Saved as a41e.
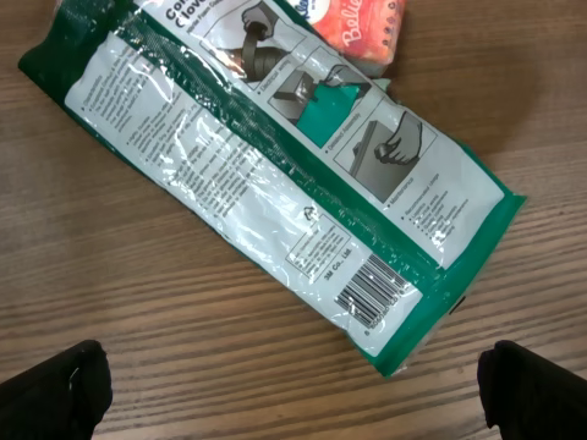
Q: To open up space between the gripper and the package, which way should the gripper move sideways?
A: Left
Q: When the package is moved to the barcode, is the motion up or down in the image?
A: Down
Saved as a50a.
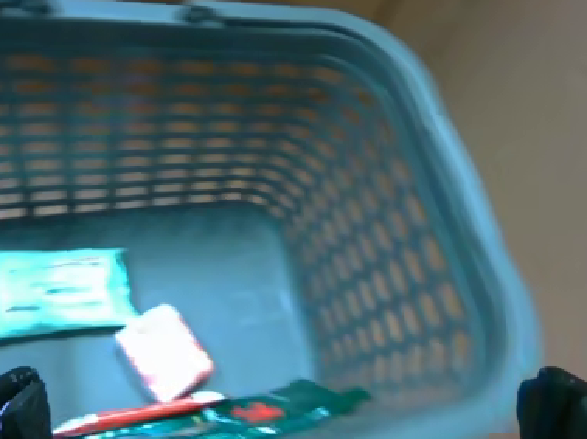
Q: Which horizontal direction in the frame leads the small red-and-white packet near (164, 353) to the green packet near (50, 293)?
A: Left
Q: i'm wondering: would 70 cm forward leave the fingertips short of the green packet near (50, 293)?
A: Nope
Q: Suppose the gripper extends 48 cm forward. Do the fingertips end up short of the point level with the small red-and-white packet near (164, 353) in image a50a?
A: Nope
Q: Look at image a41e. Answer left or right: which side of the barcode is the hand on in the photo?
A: Left
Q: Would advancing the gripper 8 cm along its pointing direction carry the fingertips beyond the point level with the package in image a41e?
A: Nope
